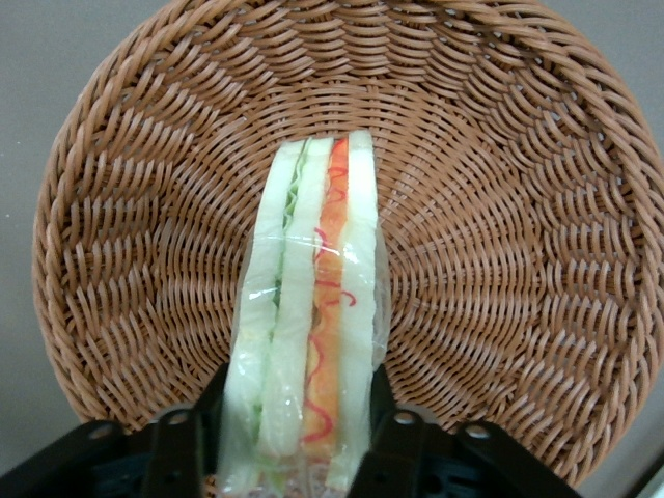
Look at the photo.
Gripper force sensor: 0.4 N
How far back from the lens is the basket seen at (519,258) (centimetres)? 21 centimeters
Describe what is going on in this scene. A black gripper is at the bottom of the view, with a sandwich in clear plastic wrapping between its jaws. Behind it is a round brown wicker basket resting on a grey surface.
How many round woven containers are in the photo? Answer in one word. One
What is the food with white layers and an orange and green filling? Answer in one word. Sandwich
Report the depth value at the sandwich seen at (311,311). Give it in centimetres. 14 centimeters
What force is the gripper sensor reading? It reads 0.4 N.
